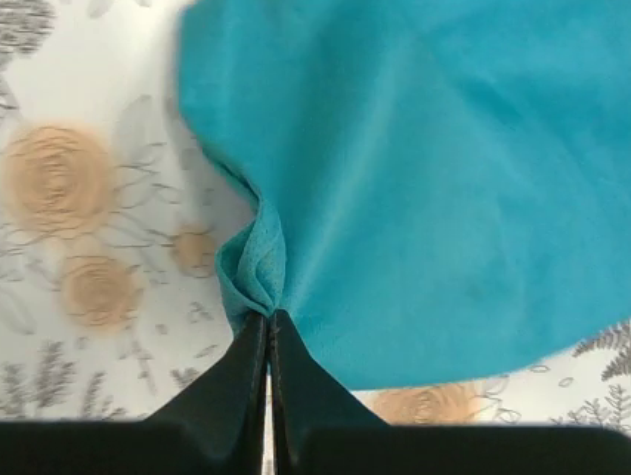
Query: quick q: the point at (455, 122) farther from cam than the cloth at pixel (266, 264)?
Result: yes
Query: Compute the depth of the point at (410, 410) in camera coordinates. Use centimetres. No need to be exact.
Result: 24cm
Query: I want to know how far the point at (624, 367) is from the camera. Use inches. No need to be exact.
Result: 11in
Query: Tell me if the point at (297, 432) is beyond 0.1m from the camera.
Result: no
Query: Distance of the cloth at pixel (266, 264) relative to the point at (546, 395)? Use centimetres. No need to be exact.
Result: 17cm
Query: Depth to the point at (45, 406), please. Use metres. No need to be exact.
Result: 0.21m
